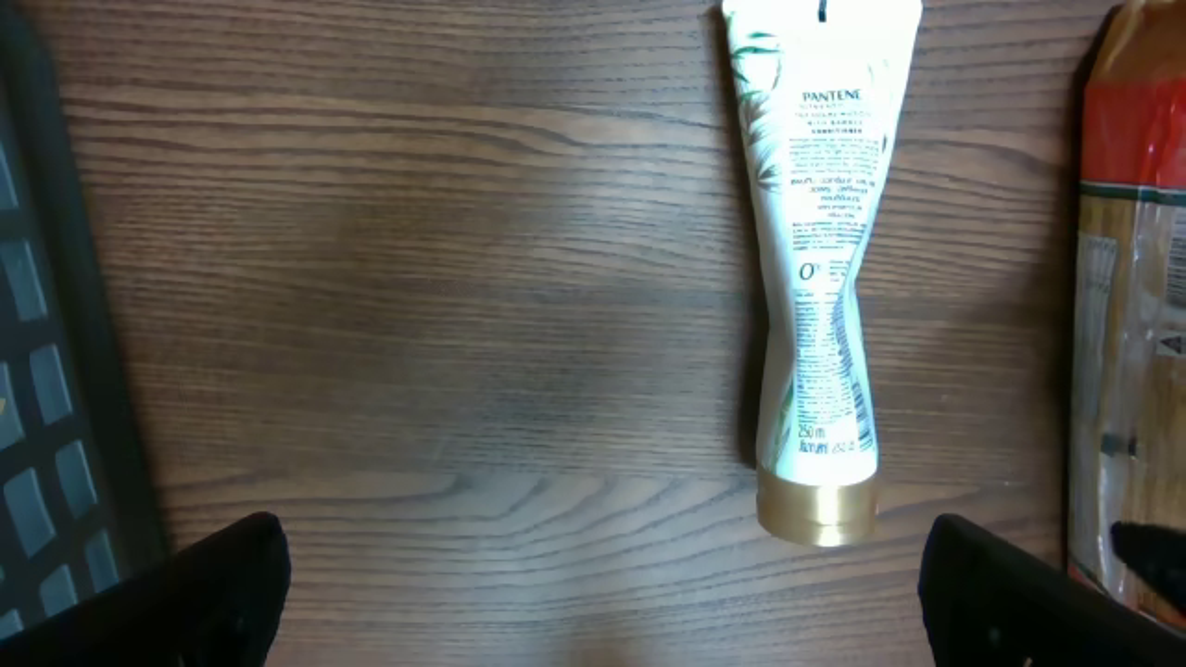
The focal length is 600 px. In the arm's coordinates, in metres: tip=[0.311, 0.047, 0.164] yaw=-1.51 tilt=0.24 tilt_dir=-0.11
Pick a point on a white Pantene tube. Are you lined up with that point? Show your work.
White Pantene tube: pixel (821, 54)
Where the gripper would land: (577, 326)
Gap right in the picture ≈ 0.089 m
Gap up in the picture ≈ 0.109 m
Picture right, in the arm's axes = (cos(yaw), sin(yaw)) = (cos(-1.51), sin(-1.51)) = (0.061, -0.998)
Picture up, in the arm's axes = (-sin(yaw), cos(yaw)) = (0.998, 0.061)
Move = gap right × picture right + gap up × picture up = 0.089 × (0.061, -0.998) + 0.109 × (0.998, 0.061) = (0.114, -0.082) m
New position = tip + move = (0.311, 0.047) + (0.114, -0.082) = (0.425, -0.035) m
Distance to move = √(0.114² + (-0.082)²) = 0.140 m
Lined up (within 0.02 m)? 0.140 ≥ 0.02, so no
